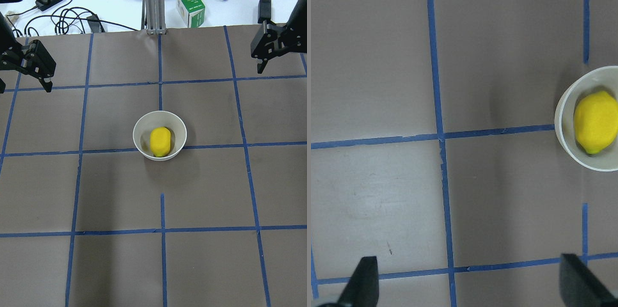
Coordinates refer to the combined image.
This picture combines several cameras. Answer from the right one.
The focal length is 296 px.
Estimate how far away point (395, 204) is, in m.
0.50
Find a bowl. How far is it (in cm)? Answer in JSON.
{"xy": [570, 137], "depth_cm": 49.5}
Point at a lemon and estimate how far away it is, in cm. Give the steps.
Location: (597, 122)
Edges: (597, 92), (597, 153)
Apparent size = 153 - 92 = 61 px
Physical size ≈ 9.3 cm
Depth = focal length * physical size / apparent size = 296 * 9.3 / 61 = 45.1 cm
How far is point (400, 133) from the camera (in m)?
0.49
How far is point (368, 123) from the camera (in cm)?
48.1
